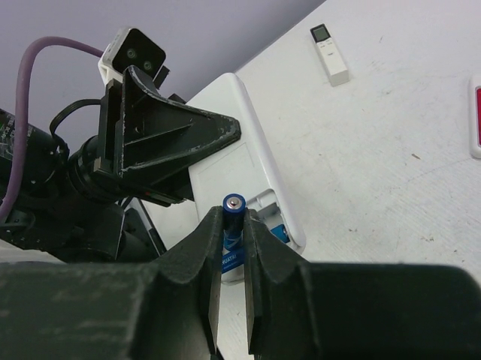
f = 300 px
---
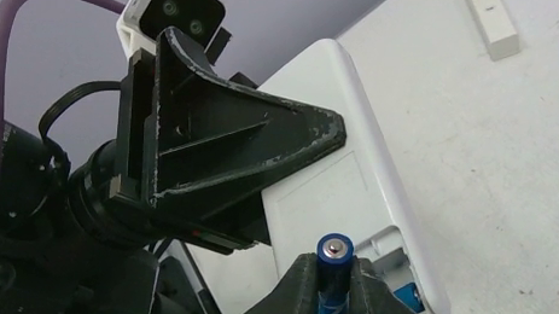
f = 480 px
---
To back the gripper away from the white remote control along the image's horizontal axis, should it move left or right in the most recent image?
left

